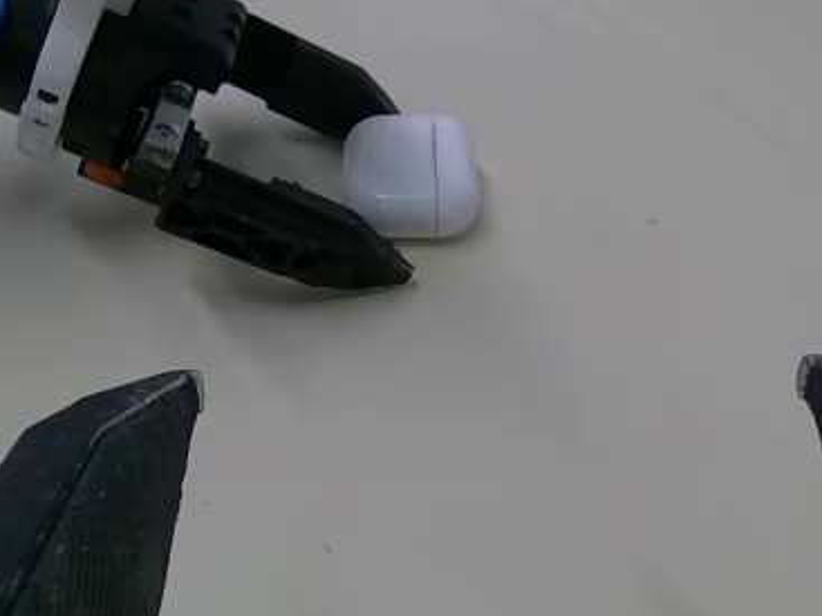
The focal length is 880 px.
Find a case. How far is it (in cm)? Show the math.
Location: (415, 173)
Edges: (341, 176), (480, 176)
Span in the image = 480 - 341 = 139 px
Actual span ~ 4.5 cm
Depth = focal length * actual span / span in the image = 880 * 4.5 / 139 = 28.5 cm
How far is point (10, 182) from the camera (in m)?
0.296
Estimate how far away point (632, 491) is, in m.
0.223
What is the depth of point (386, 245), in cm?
26.7
